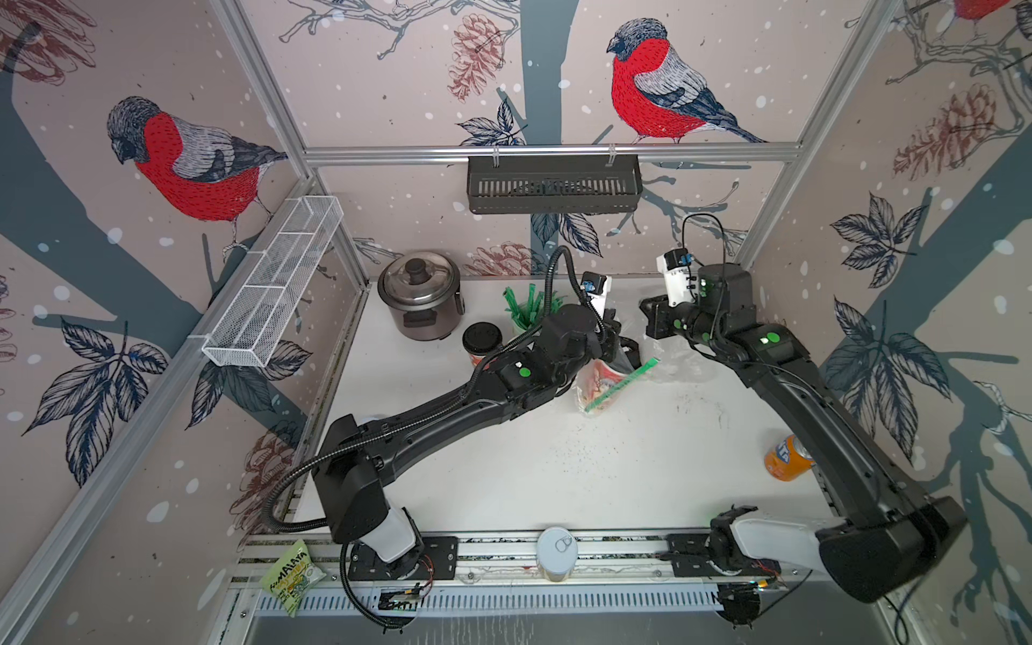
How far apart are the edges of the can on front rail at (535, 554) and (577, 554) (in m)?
0.08
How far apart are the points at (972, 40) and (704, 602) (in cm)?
98.4
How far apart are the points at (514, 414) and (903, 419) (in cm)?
69.3
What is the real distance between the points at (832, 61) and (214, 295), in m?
1.31
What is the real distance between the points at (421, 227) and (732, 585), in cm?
110.8
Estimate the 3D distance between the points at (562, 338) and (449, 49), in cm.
68.3
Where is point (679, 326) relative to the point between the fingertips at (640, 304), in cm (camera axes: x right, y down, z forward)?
2.9, 3.7, -12.1
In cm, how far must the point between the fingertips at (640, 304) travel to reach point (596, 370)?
15.5
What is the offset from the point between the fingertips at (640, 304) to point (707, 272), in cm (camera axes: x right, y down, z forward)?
4.0, -4.2, -19.5
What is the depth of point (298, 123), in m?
0.91
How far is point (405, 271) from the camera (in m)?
0.97
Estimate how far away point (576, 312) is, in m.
0.54
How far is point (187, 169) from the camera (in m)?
0.67
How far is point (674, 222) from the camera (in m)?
1.14
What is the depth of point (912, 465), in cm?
66.9
